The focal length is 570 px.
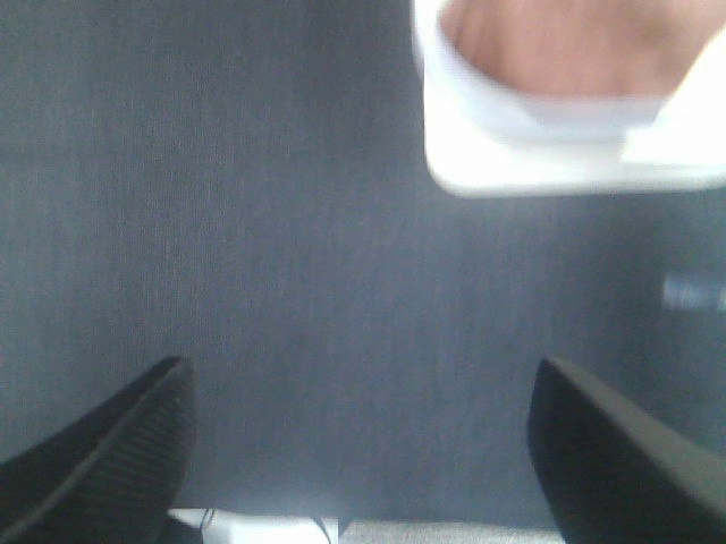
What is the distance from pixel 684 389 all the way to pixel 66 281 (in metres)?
0.45

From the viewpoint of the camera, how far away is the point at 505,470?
0.39m

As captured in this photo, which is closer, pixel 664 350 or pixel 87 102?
pixel 664 350

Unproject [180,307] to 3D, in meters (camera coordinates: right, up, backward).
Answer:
(-0.133, -0.040, -0.417)

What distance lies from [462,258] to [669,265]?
144mm

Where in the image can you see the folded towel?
(562, 47)

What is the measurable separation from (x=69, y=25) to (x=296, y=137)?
0.20 metres

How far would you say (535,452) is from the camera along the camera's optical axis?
118 millimetres

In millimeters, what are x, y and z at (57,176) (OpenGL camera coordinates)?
(-231, 58, -433)

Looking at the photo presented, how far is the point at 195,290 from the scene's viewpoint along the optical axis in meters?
0.42

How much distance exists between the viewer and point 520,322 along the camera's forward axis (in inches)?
15.84

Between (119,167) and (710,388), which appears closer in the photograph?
(710,388)

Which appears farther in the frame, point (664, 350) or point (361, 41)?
point (361, 41)

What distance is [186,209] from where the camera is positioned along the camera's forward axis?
0.43 meters

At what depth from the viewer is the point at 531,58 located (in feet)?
1.31

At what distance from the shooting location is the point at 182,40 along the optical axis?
17.40 inches

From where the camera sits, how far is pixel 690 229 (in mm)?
404
